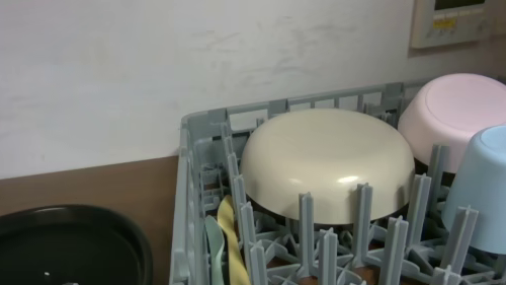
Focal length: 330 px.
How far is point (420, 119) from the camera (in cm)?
35.4
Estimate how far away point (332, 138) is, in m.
0.355
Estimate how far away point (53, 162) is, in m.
0.626
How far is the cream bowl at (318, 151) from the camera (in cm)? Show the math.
Physical size ≈ 17.9 cm
Opposite edges: (241, 166), (413, 166)
Apparent size = 413 - 241 = 172 px
Distance from the camera = focal length * physical size / apparent size = 330 * 17.9 / 172 = 34.3 cm
